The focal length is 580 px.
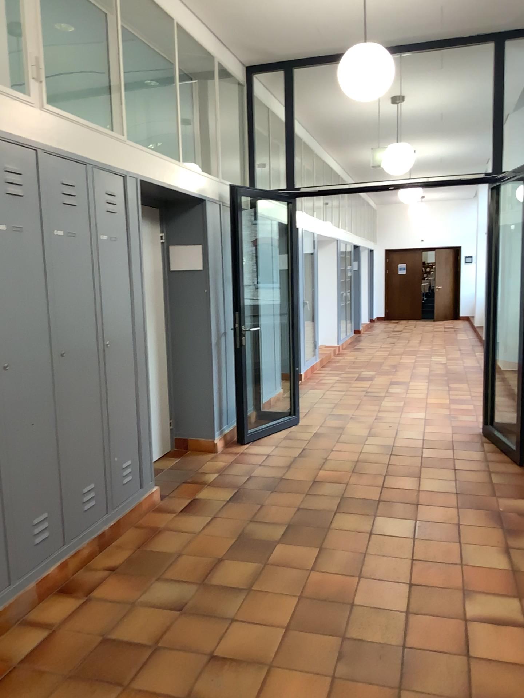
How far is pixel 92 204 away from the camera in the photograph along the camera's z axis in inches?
126

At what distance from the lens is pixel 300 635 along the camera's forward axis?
96.3 inches

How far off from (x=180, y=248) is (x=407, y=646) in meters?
3.45

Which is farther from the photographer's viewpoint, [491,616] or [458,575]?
[458,575]

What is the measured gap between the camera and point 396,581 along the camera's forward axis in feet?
9.37

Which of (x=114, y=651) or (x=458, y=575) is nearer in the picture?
(x=114, y=651)

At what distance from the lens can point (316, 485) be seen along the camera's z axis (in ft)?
13.6

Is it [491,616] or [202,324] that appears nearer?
[491,616]

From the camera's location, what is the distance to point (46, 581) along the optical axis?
112 inches

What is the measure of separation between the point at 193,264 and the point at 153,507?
208 cm

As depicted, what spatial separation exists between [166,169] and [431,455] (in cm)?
302

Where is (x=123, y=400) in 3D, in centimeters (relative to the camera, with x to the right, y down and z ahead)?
(-85, 37, 357)

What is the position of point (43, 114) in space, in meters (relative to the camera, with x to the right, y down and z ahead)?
(-1.03, -1.08, 2.76)

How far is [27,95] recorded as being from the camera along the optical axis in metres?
2.67

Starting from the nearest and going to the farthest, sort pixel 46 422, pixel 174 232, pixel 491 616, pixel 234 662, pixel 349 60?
pixel 234 662, pixel 491 616, pixel 46 422, pixel 349 60, pixel 174 232

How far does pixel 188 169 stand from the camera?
4.38 meters

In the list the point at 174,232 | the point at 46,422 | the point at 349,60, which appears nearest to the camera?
the point at 46,422

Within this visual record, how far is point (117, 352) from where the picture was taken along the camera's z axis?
137 inches

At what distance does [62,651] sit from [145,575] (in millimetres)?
619

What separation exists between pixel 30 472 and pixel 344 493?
6.96ft

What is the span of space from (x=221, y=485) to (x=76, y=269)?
194cm

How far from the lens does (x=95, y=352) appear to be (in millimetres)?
3242

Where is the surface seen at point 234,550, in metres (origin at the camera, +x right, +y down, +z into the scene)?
(-0.14, 1.15, 3.19)
